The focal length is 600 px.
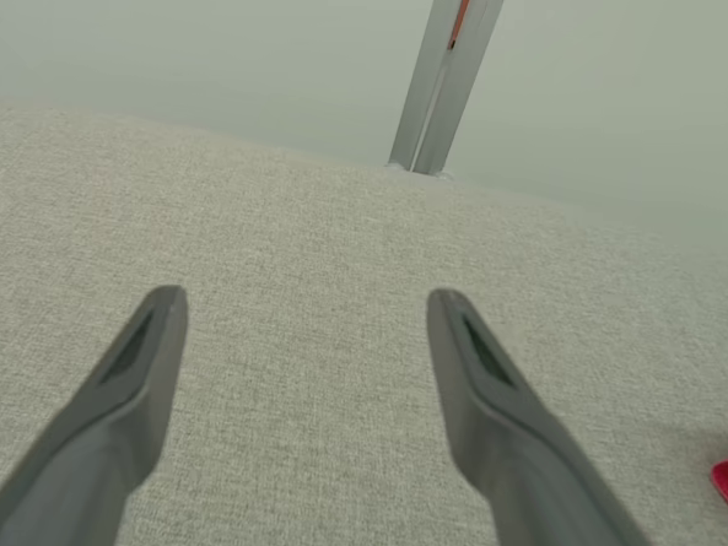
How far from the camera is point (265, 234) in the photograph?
33.3 cm

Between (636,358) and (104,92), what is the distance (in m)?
0.697

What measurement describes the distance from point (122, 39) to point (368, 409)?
0.655m

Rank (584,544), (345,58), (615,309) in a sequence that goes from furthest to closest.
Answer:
(345,58) > (615,309) > (584,544)

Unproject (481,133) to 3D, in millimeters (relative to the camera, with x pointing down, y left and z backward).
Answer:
(-185, -152, -806)

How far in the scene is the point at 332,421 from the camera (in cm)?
23.8

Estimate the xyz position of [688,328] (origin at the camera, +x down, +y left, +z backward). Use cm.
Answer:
(3.1, -18.0, -35.6)

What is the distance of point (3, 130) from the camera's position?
0.386 meters

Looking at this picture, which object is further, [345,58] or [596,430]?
[345,58]

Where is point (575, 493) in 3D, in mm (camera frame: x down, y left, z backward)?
(25, -24, -71)

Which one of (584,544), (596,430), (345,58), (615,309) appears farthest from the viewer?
(345,58)

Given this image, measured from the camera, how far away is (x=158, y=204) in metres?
0.336

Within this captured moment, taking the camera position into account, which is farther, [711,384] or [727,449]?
[711,384]

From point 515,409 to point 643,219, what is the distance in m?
0.887

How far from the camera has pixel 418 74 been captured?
758 millimetres

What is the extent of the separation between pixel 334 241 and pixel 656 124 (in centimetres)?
63.1

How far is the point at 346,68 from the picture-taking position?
0.748 metres

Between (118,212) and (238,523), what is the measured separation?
196mm

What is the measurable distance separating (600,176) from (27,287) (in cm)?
76.6

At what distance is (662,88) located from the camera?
78.4cm

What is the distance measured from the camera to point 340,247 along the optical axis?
339mm

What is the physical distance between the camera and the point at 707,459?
272 mm

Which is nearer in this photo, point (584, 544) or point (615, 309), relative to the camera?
point (584, 544)
